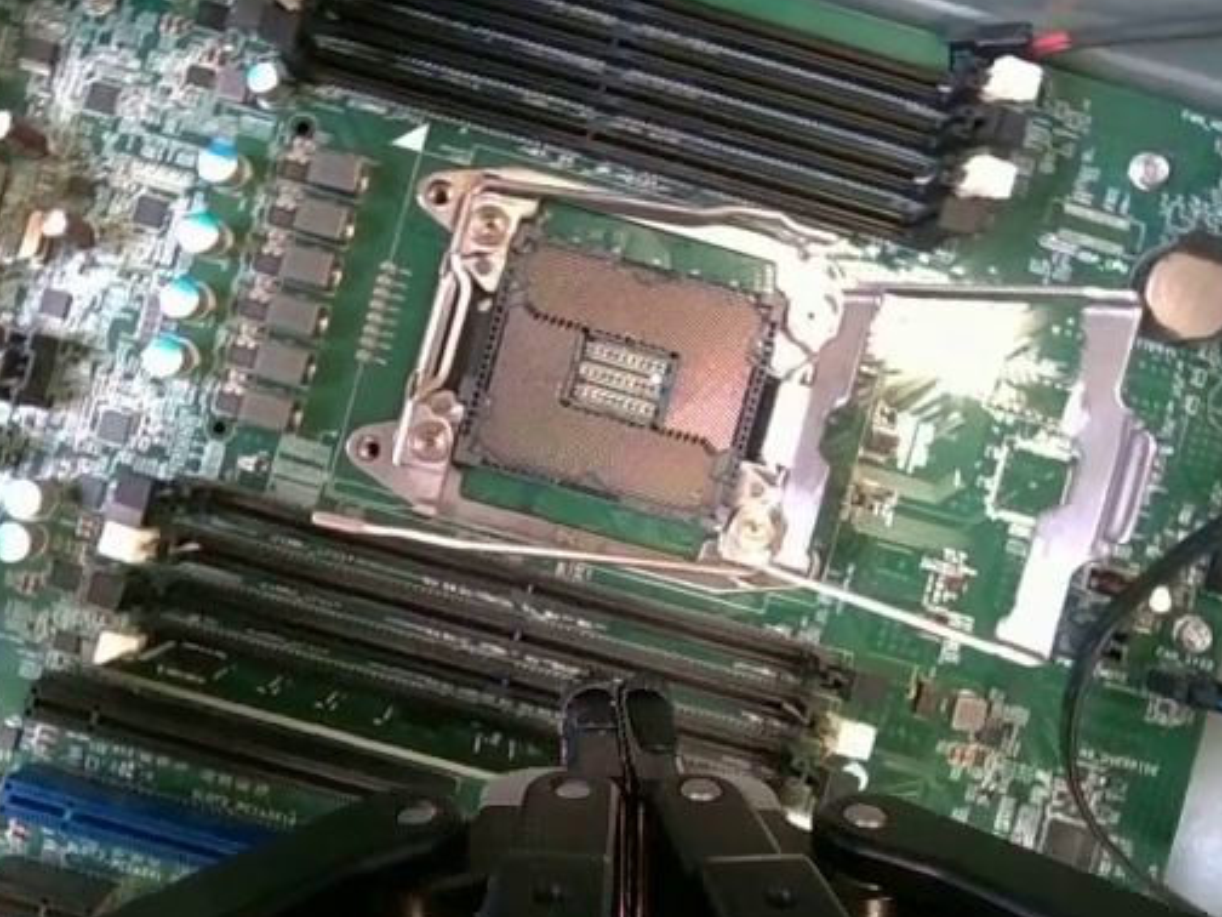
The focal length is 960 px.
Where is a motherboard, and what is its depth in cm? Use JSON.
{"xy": [64, 331], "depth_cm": 20.2}
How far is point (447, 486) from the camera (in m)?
0.201
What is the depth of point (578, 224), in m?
0.203
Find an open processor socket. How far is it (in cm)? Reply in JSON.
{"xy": [609, 367], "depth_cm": 20.2}
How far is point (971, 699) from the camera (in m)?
0.203
